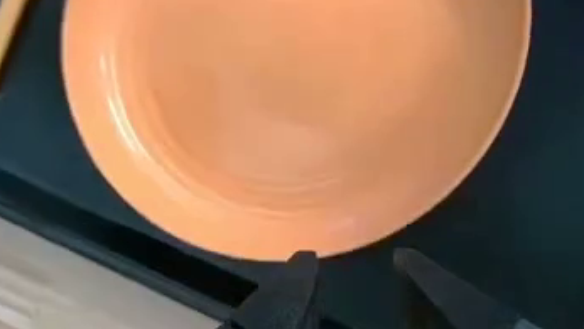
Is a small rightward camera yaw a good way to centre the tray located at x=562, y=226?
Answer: yes
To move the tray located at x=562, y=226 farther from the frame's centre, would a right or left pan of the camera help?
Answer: left
